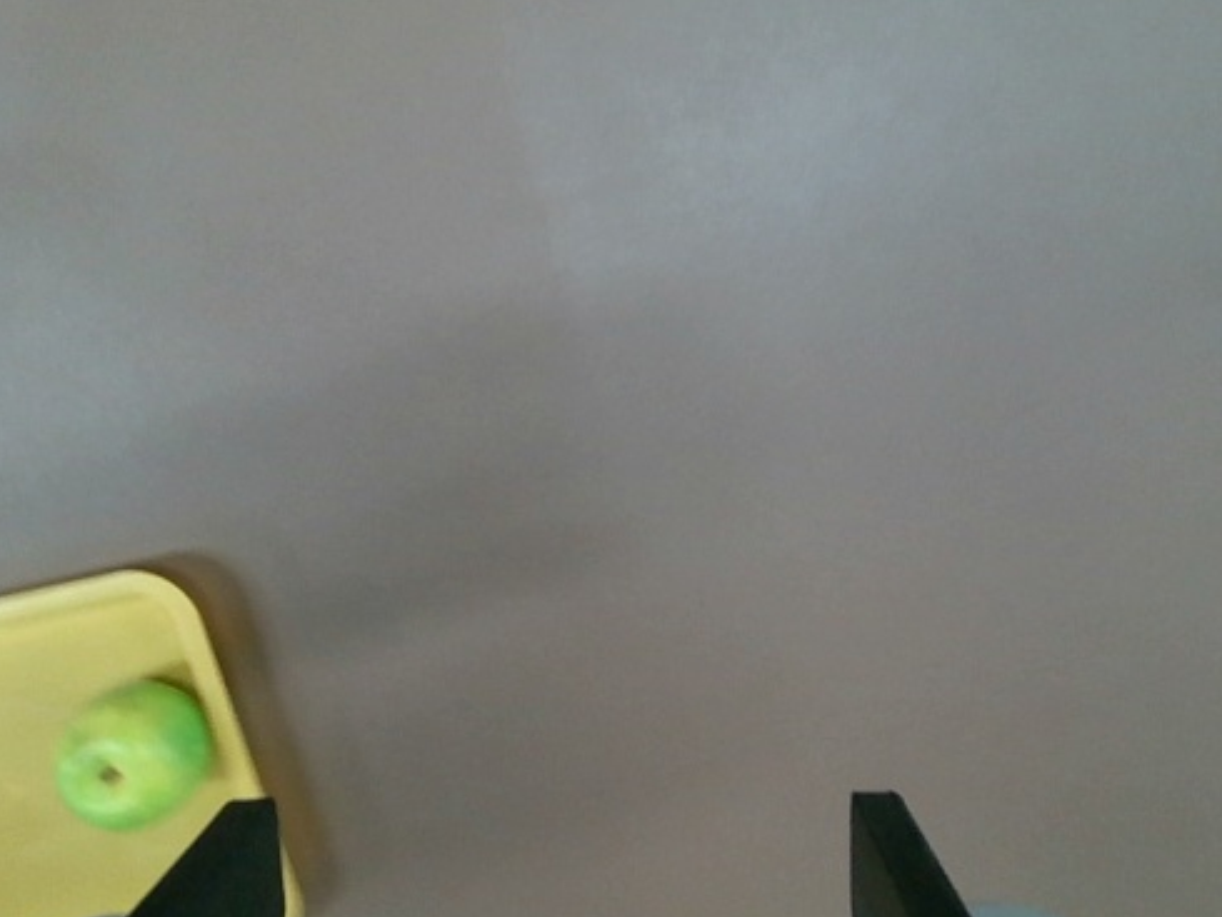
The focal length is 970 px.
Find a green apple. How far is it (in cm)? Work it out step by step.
Location: (138, 750)
Edges: (103, 697), (162, 815)
Size in the image = √((162 − 103)² + (815 − 697)²) = 132 px
Real size ≈ 7.7 cm
Depth = focal length × real size ÷ size in the image = 970 × 7.7 ÷ 132 = 56.6 cm
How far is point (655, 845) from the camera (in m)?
0.637
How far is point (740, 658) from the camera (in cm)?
60.6
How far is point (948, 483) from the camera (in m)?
0.580
